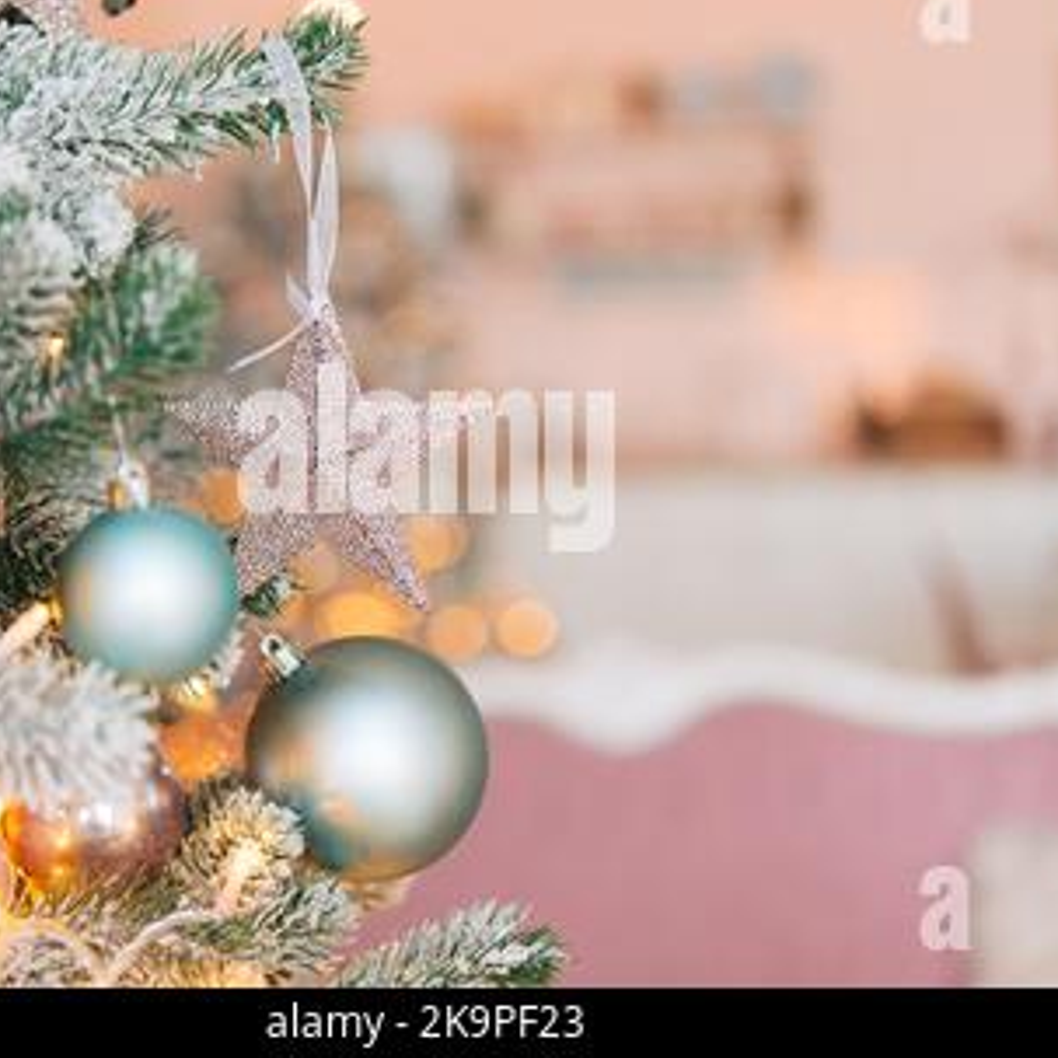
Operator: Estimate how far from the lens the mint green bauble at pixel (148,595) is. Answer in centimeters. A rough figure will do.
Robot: It's roughly 103 centimeters from the lens.
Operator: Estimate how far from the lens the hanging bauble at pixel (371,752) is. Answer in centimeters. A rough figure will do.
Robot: It's roughly 111 centimeters from the lens.
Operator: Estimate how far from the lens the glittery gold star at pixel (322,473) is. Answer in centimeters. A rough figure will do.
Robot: It's roughly 119 centimeters from the lens.
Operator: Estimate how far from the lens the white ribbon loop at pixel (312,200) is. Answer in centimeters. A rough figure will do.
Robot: It's roughly 116 centimeters from the lens.
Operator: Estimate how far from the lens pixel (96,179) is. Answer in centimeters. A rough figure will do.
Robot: It's roughly 111 centimeters from the lens.
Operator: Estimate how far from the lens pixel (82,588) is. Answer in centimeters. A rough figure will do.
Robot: It's roughly 104 centimeters from the lens.
